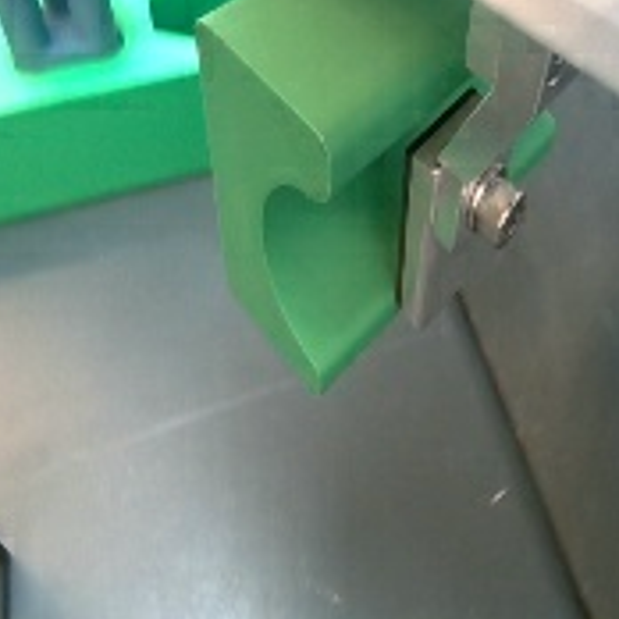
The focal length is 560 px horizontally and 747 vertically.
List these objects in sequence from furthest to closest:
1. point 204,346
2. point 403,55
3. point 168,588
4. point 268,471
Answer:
point 204,346, point 268,471, point 168,588, point 403,55

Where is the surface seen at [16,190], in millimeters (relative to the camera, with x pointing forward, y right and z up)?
(295, -150, 46)

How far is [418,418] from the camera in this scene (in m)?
0.243

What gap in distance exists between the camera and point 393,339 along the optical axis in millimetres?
263

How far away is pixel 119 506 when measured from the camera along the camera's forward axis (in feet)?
0.749

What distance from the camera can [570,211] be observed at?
0.229 m

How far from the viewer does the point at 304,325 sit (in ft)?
0.425

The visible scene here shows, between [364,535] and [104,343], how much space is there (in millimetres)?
139

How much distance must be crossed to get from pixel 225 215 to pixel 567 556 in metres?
0.165

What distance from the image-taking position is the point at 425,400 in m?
0.247

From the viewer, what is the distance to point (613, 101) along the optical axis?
0.224 meters

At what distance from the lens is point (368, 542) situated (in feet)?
0.714

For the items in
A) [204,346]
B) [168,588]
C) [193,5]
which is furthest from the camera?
[193,5]

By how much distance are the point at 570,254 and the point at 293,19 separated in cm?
16.5

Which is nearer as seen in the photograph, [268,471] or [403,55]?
[403,55]

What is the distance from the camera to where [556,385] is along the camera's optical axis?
0.220 m

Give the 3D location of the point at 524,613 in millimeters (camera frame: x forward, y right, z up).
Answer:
(202, 82, -87)

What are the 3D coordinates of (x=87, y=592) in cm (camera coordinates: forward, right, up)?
(21.3, -8.4, -8.1)

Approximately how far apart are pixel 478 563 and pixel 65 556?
16.2 centimetres

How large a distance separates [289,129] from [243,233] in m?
0.032

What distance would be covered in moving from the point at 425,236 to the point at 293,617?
134mm

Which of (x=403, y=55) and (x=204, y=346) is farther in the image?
(x=204, y=346)

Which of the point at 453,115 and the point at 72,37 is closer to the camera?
the point at 453,115
